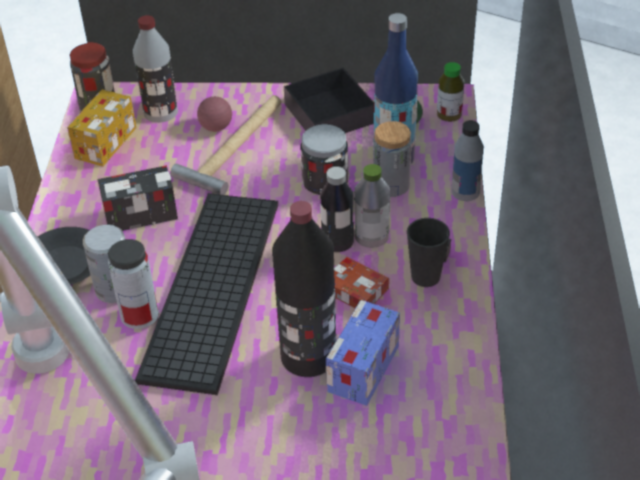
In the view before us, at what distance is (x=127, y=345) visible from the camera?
1.751 meters

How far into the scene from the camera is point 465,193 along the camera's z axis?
196.0cm

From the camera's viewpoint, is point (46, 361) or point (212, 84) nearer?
point (46, 361)

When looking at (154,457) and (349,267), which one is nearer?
(154,457)

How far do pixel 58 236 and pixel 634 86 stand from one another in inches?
79.66

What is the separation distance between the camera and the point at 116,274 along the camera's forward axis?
1.688 metres

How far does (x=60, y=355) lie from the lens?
1.712m

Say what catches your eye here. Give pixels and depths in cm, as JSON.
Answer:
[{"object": "tray", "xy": [330, 102], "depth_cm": 218.8}, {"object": "cup", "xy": [427, 250], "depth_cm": 175.2}]

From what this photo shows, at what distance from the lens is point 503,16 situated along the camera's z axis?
358.3 centimetres

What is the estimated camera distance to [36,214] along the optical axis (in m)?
1.979

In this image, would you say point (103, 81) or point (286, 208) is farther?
point (103, 81)

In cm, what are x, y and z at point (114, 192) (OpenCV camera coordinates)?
(-35.3, -8.2, 190.0)

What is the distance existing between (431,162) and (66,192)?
2.207 ft

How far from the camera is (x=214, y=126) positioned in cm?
209.9

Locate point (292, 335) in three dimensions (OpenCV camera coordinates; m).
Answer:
(-0.041, 0.141, 1.635)

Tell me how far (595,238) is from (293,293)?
431 millimetres

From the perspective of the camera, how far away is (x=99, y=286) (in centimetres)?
179.0

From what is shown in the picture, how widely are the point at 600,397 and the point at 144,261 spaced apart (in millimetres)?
721
